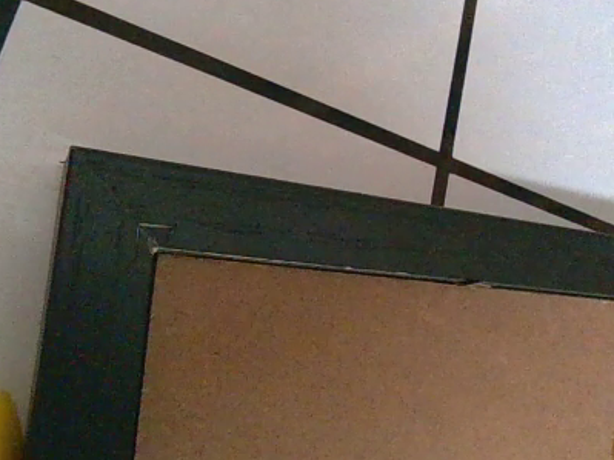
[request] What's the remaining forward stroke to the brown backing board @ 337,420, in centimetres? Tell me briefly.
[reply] To be level with the brown backing board @ 337,420, the gripper must still advance 2.0 centimetres.
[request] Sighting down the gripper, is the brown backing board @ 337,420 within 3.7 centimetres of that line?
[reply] Yes
